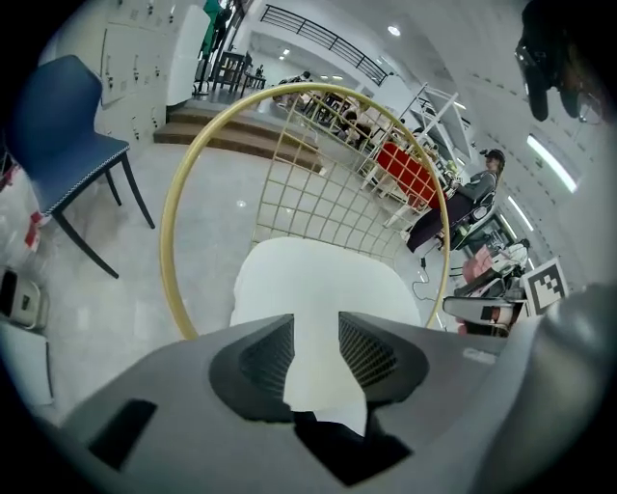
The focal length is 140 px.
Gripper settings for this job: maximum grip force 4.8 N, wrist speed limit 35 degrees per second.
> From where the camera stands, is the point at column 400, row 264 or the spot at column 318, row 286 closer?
spot at column 318, row 286
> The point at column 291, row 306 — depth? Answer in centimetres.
19.9
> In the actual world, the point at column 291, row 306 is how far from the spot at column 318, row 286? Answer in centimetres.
6.3
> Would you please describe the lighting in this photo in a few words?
Bright indoor lighting
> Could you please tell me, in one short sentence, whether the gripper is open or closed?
The gripper's jaws appear to be partly open, with a white object between them.
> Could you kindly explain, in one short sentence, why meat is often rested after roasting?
Resting lets the juices settle back through the meat, so less is lost when it is carved.
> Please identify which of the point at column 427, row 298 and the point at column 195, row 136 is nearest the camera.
point at column 195, row 136
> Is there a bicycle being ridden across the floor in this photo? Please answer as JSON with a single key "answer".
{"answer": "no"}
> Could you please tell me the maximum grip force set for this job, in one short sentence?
The maximum grip force is set to 4.8 N.
